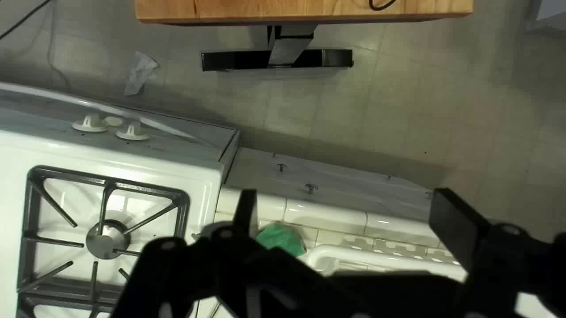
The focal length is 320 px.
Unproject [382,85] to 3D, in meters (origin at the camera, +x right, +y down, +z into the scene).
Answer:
(0.414, -0.326, 1.380)

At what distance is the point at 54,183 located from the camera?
1.853 ft

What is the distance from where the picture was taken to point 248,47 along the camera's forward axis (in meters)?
1.334

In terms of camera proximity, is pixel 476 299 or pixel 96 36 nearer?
pixel 476 299

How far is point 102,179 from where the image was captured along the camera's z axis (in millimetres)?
556

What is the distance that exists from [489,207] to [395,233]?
3.901 ft

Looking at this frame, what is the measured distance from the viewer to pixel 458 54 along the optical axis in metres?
1.380

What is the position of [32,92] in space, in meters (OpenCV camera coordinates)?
(-0.530, -0.144, 0.681)

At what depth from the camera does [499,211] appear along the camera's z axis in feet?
4.966

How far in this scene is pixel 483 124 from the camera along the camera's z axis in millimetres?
1438

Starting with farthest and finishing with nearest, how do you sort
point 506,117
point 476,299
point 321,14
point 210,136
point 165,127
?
1. point 506,117
2. point 210,136
3. point 165,127
4. point 321,14
5. point 476,299

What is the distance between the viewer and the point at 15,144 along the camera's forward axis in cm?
53.7

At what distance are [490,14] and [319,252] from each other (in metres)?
1.421

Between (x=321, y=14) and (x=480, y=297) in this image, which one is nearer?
(x=480, y=297)

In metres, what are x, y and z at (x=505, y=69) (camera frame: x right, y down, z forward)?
(0.955, -0.400, 1.407)

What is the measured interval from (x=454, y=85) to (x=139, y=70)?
1.329 meters

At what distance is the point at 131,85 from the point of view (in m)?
1.322

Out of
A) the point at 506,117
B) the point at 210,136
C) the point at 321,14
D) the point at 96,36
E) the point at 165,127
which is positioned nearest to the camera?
the point at 321,14

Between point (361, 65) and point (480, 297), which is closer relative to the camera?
point (480, 297)

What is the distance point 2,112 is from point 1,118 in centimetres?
3.7

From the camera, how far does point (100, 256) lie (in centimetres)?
57.9

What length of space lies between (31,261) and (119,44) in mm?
992

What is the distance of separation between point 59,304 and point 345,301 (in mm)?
694
